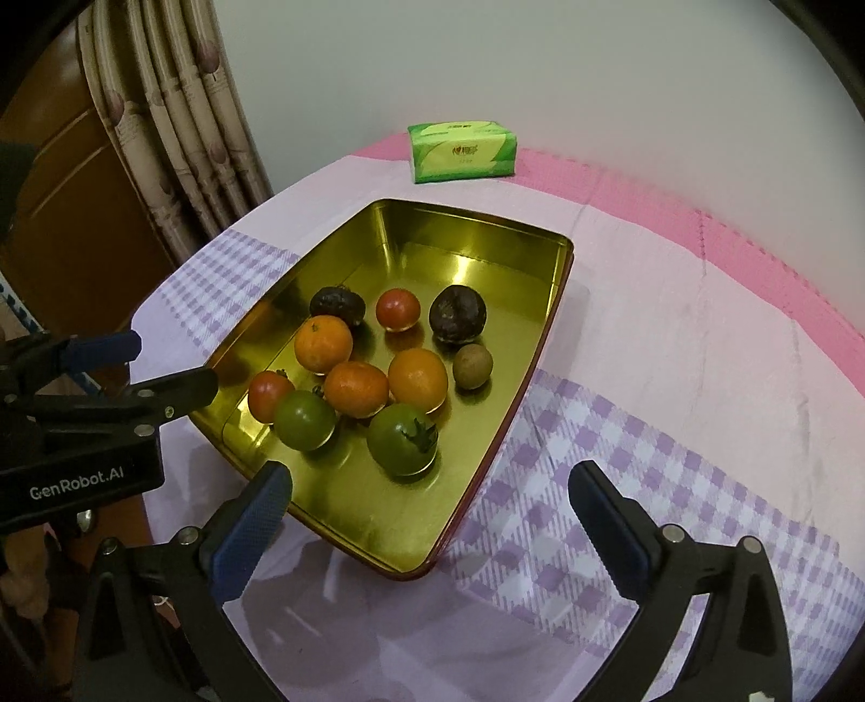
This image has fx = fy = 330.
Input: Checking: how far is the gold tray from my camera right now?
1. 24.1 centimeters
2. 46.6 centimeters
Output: 1
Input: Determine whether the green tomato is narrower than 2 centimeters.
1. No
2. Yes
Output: 1
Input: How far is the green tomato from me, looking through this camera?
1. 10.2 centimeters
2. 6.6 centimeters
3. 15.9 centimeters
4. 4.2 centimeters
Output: 3
